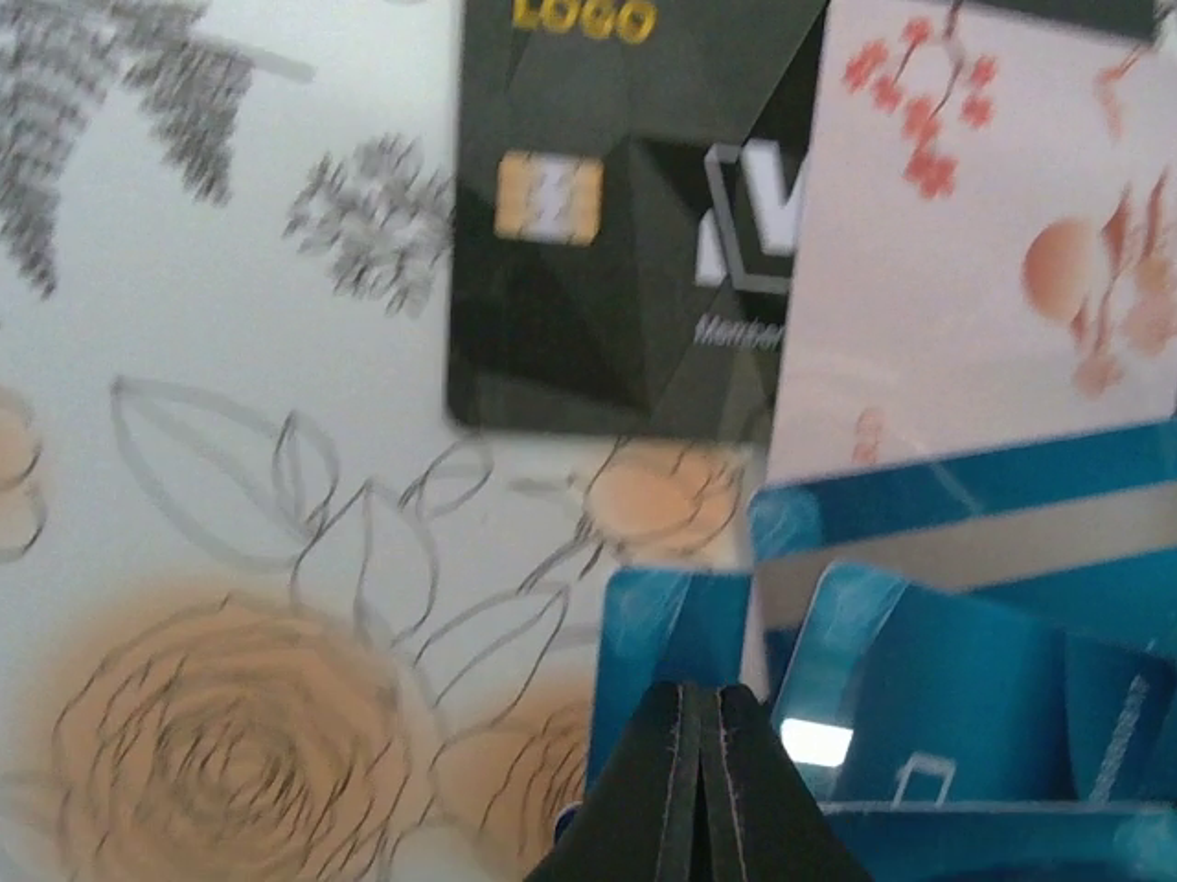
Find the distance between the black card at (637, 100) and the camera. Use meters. 0.090 meters
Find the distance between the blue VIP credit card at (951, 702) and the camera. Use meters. 0.102 meters
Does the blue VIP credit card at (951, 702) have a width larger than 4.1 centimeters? No
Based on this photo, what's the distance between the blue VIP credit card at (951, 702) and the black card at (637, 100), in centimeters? 8.3 centimeters
